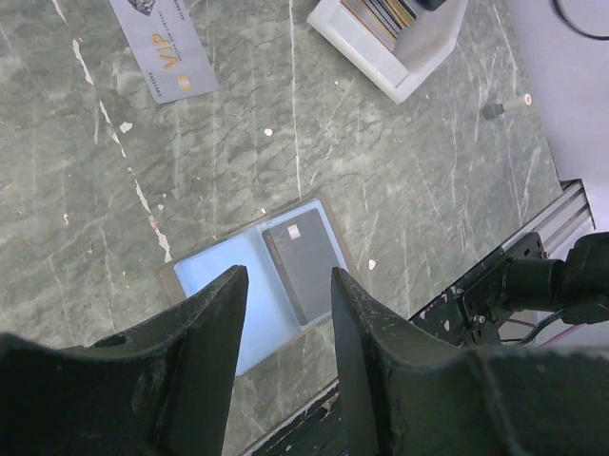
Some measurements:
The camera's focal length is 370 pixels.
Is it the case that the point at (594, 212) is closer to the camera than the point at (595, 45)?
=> no
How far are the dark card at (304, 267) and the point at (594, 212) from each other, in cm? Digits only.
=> 60
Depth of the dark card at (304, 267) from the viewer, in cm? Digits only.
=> 31
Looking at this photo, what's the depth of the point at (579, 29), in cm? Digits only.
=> 55
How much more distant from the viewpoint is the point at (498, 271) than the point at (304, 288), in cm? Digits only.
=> 15
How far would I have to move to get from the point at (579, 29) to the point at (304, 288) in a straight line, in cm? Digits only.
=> 59
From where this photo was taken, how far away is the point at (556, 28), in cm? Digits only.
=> 57
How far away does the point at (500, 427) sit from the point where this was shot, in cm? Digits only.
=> 3
